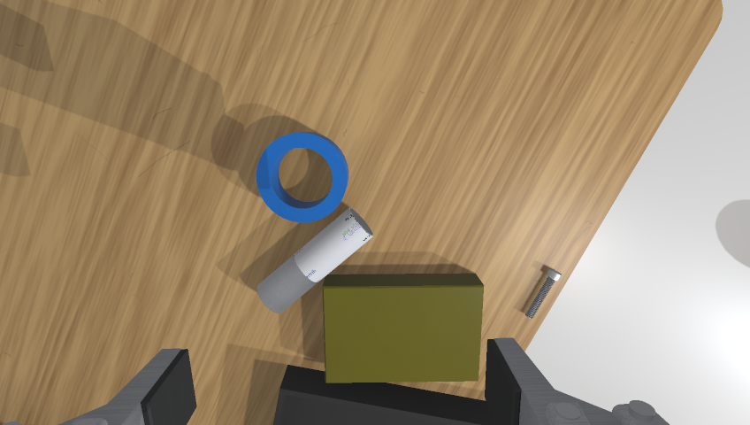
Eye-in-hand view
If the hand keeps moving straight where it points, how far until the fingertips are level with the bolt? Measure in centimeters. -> 12.2 centimeters
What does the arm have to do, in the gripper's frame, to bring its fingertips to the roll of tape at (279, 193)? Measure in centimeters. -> Left: 4.0 centimeters, up: 2.8 centimeters and forward: 11.6 centimeters
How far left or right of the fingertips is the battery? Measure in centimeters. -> Left: 2.1 centimeters
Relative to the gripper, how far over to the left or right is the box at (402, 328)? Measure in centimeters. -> Right: 2.8 centimeters
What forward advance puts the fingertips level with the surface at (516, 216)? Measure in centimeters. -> 12.9 centimeters
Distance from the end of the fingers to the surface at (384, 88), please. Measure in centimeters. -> 15.6 centimeters
